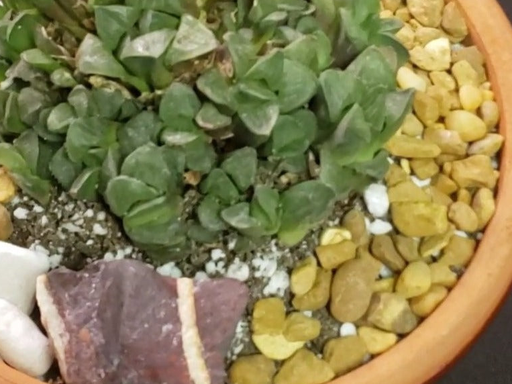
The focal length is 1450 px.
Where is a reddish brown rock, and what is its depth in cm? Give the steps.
Location: (141, 330)
Opposite edges: (42, 313), (227, 347)
Size in the image = √((227 − 42)² + (347 − 313)²) = 188 px
Actual size ≈ 5.5 cm
Depth = focal length × actual size ÷ size in the image = 1450 × 5.5 ÷ 188 = 42.4 cm
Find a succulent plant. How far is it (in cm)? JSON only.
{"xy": [191, 76], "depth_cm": 43.5}
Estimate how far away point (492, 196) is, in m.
0.480
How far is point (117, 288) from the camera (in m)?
0.426
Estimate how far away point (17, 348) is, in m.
0.440
